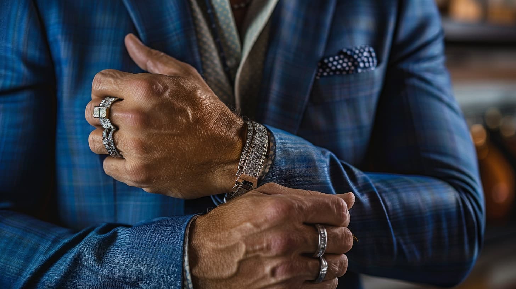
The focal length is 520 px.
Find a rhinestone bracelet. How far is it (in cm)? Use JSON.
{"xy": [250, 159], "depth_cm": 41.9}
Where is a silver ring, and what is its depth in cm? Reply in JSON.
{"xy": [321, 240], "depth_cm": 38.4}
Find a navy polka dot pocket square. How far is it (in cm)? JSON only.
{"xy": [348, 62], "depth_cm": 51.8}
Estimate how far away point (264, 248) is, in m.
0.38
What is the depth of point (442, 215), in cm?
49.3
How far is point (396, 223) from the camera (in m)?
0.47
